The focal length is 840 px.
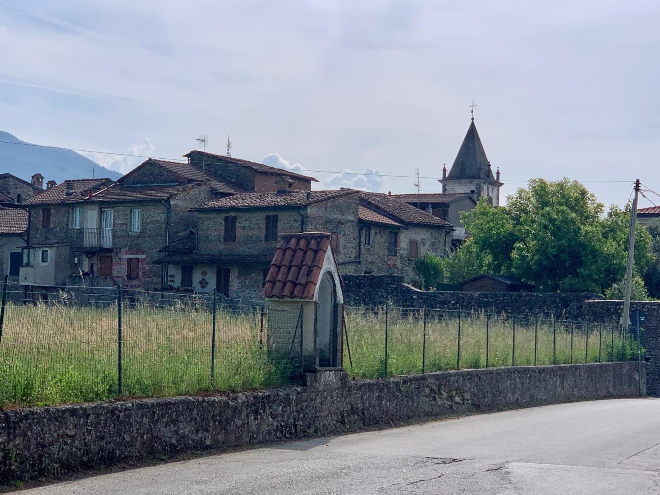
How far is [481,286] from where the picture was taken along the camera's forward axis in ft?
145

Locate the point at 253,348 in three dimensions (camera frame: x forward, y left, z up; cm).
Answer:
(1411, 128, -171)

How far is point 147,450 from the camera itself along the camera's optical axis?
11.1 meters

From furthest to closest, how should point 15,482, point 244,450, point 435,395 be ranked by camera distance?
point 435,395
point 244,450
point 15,482

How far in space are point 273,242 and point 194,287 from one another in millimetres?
5579

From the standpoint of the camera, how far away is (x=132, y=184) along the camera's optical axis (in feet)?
175

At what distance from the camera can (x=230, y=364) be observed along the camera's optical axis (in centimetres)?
1344

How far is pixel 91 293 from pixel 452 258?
44.8 meters

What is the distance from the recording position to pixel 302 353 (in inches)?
582

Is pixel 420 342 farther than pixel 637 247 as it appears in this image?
No

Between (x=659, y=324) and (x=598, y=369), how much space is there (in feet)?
25.0

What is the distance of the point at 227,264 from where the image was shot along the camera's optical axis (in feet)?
147

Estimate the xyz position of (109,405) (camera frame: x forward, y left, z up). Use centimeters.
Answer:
(1065, 280, -201)

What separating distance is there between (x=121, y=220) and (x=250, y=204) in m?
10.4

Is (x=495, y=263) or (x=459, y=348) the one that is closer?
(x=459, y=348)

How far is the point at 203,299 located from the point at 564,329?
18128 mm

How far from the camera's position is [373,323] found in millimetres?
18172

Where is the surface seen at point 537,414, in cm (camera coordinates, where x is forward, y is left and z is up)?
(2052, -509, -409)

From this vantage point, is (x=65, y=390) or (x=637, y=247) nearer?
(x=65, y=390)

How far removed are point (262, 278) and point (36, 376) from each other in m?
33.4

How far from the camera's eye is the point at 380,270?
49438 mm

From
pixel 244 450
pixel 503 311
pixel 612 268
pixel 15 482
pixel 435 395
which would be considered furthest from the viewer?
pixel 612 268

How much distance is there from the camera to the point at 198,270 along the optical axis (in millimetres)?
46250
